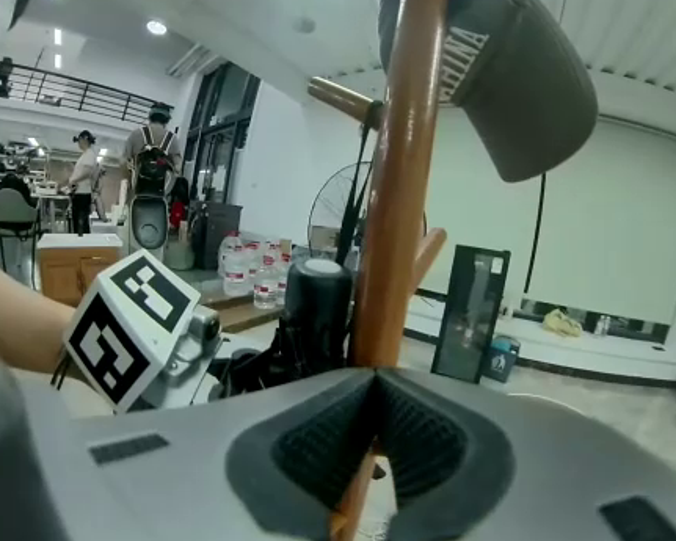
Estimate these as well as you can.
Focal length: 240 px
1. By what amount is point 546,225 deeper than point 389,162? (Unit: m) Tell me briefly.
How much farther point 546,225 is than point 389,162 from the camera: 1.57 m.
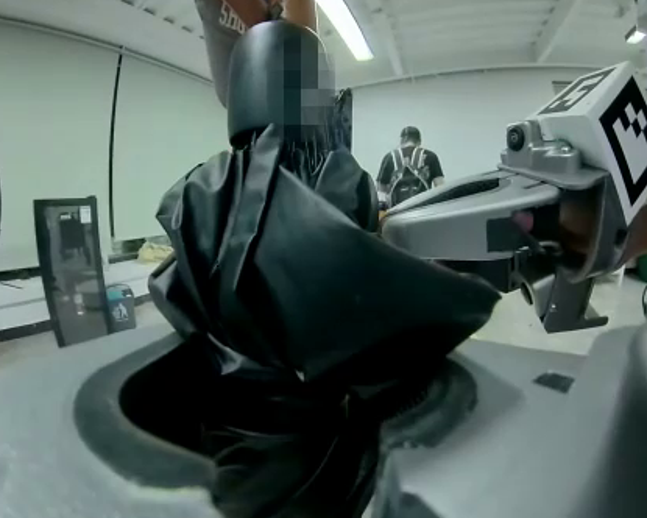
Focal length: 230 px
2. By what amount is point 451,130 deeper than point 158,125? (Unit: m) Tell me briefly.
How much farther point 451,130 is than point 158,125 from the camera: 0.90 m.
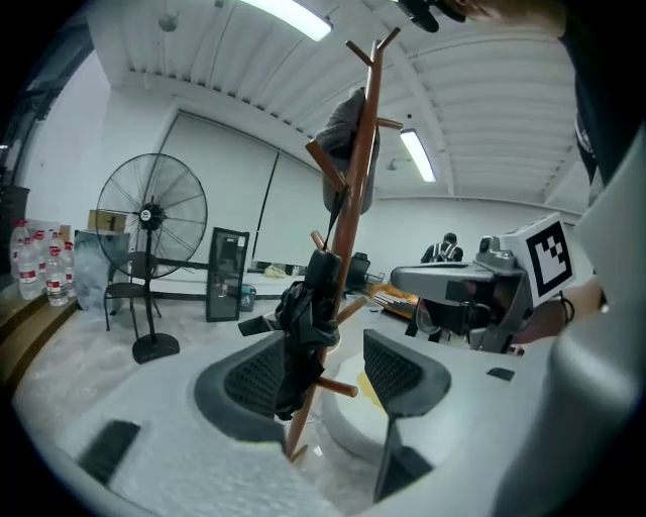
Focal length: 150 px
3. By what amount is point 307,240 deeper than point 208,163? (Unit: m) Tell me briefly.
How much farther point 307,240 is than point 208,163 from the camera: 1.40 m.
